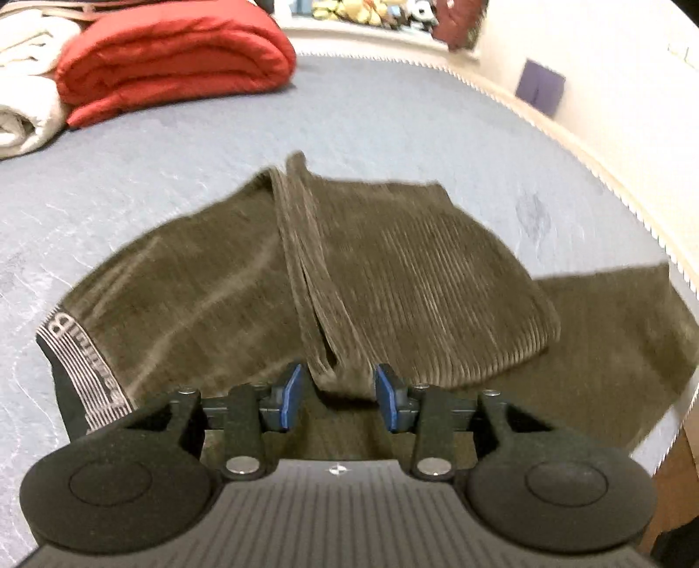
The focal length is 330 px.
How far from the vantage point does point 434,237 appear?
29.1 cm

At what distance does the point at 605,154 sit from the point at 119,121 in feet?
5.516

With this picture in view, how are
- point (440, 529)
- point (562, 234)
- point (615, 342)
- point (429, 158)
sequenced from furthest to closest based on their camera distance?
point (429, 158), point (562, 234), point (615, 342), point (440, 529)

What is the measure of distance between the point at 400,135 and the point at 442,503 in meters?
0.642

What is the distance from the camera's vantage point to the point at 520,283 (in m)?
0.271

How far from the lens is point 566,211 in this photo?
1.681 ft

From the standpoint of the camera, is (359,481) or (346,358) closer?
(359,481)

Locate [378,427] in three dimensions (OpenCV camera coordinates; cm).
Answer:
(2.5, 9.2, 20.9)

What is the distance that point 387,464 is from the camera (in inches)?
2.48

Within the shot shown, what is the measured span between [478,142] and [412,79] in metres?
0.510

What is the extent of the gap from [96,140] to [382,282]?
672 mm

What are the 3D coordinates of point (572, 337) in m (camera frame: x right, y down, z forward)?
(0.257, 0.049, 0.295)

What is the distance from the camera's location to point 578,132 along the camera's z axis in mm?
1030

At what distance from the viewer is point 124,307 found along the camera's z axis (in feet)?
0.776

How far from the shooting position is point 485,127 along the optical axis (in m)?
0.734

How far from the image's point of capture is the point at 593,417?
0.243 metres
